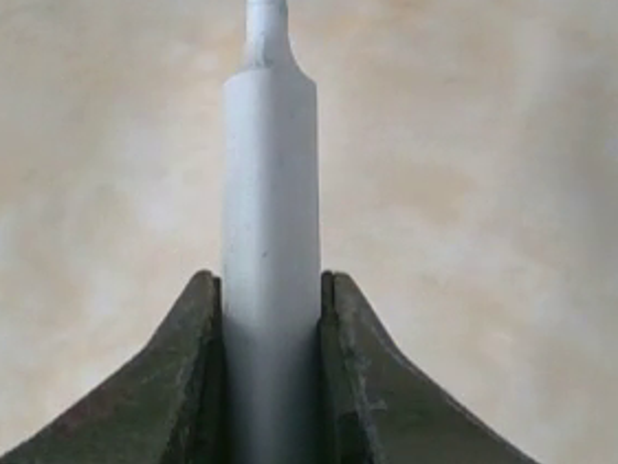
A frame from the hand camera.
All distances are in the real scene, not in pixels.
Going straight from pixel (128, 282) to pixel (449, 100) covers 11.6 cm.
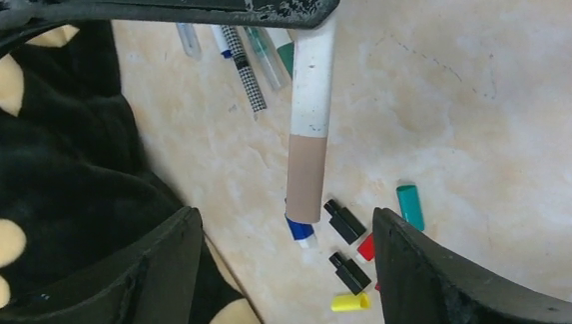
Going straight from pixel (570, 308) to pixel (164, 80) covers 38.1 cm.
